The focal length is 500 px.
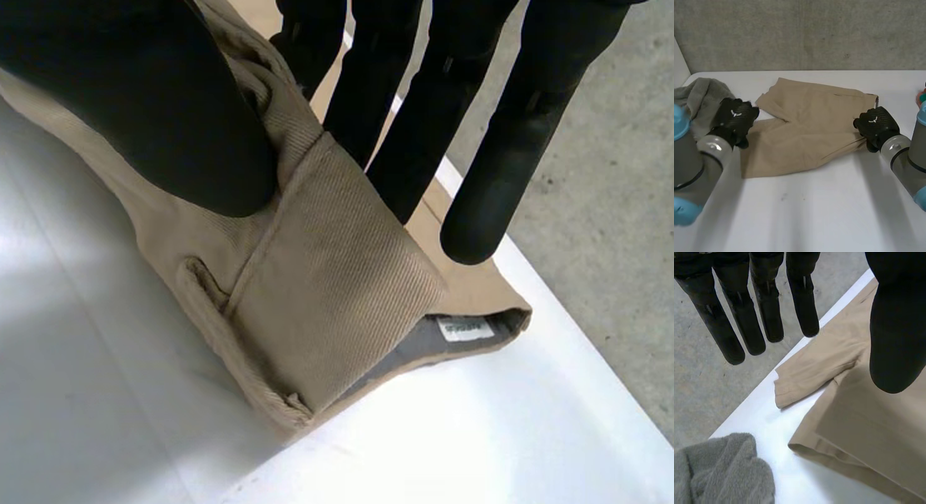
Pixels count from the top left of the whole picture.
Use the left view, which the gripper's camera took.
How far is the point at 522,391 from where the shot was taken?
0.361 meters

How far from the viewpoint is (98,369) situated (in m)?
0.155

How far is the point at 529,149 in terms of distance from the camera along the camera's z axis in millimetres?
123

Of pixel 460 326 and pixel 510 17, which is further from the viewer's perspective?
pixel 510 17

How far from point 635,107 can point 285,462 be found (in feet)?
1.778

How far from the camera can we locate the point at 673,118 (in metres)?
0.521

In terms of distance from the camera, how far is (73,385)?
5.78 inches

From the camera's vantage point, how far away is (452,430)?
269 millimetres

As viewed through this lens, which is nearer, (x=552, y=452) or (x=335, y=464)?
(x=335, y=464)

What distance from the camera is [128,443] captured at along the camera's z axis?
0.148 meters

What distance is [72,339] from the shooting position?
15.5 cm

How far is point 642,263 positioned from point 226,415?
53.8 centimetres

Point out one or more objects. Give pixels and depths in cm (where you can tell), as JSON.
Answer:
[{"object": "shorts", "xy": [338, 291]}, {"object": "white label", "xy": [464, 325], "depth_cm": 34.6}]

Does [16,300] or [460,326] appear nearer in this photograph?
[16,300]

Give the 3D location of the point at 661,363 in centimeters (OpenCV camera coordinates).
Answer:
(36.3, 12.5, 56.3)

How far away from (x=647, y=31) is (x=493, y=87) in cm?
16.2

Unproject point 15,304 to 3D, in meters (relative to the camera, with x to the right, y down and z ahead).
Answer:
(-0.100, 0.016, 0.149)

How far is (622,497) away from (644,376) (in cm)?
24.7
